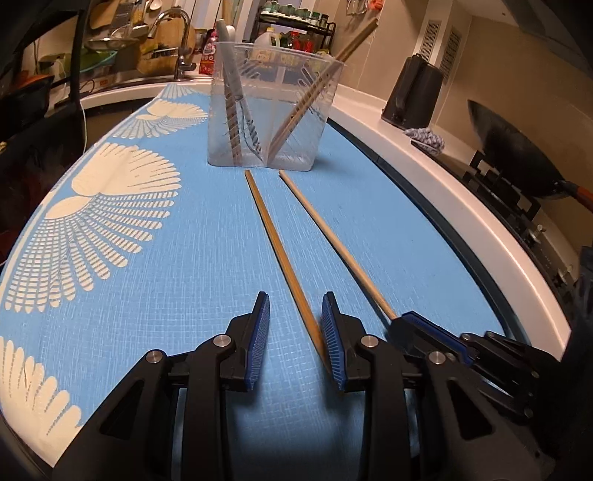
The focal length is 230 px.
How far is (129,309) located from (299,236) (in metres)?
0.14

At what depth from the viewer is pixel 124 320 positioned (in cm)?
10.5

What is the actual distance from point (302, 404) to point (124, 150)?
0.35m

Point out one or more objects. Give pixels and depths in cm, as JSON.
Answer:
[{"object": "blue mat", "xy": [185, 259], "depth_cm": 15.1}]

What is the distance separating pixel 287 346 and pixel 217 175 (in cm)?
20.0

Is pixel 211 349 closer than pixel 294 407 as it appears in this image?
Yes

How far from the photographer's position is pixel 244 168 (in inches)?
10.55

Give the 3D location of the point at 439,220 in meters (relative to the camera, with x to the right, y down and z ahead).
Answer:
(0.202, -0.029, 0.278)

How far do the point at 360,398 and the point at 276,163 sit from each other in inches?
10.51

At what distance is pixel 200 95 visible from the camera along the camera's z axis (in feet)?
1.63

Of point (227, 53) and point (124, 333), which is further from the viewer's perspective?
point (227, 53)

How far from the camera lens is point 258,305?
110 millimetres

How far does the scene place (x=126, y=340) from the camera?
97 millimetres

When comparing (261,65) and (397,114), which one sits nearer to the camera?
(261,65)

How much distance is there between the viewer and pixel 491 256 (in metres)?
0.20

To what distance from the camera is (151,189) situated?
0.20 meters

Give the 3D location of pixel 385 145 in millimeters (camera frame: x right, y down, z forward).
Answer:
(162, -176, 370)

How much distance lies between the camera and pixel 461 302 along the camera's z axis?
183mm
